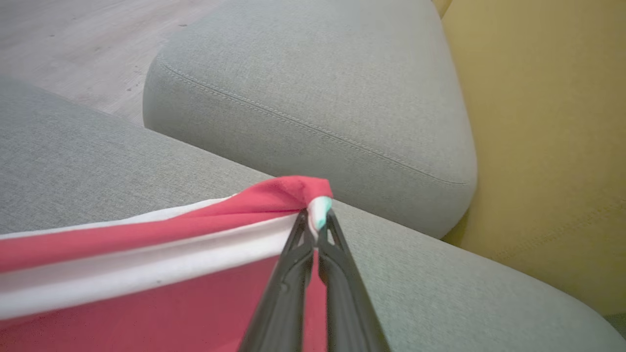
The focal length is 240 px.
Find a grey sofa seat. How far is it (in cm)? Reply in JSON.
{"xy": [305, 86], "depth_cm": 34.6}
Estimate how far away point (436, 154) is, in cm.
35.8
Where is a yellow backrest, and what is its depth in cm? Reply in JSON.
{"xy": [538, 49], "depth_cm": 40.9}
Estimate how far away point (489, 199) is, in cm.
40.1
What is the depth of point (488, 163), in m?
0.425
